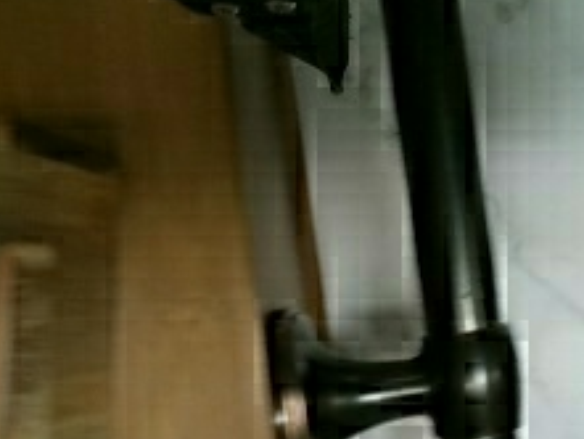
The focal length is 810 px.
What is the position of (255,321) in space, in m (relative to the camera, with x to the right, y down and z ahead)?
(-0.008, 0.022, 0.176)

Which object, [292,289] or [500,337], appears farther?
[292,289]

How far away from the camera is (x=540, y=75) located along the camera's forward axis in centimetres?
29.3

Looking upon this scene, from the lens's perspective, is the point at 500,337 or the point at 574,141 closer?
the point at 500,337

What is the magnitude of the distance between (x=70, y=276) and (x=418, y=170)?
0.324 ft

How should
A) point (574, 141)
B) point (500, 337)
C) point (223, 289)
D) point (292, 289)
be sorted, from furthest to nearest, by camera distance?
point (574, 141) > point (292, 289) > point (500, 337) > point (223, 289)

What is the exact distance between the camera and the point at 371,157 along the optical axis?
0.301 metres

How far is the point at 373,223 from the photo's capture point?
0.300m

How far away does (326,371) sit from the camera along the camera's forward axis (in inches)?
8.31

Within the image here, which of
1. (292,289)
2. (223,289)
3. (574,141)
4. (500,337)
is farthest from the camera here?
(574,141)

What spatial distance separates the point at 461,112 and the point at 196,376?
3.89 inches

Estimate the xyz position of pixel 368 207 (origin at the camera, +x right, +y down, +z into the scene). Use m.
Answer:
(0.028, -0.004, 0.301)

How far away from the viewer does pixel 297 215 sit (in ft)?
0.937

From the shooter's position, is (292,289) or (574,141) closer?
(292,289)

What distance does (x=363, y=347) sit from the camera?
0.981 feet

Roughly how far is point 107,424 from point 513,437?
0.344ft

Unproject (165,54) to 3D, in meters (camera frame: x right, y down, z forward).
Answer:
(-0.027, -0.035, 0.180)

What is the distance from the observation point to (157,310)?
0.586ft

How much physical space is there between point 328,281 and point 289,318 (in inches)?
3.52

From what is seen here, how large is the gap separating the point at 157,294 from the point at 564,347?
0.171m

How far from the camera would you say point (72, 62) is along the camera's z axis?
0.601ft

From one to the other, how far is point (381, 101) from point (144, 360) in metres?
0.157

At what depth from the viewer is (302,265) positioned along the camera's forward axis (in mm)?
280
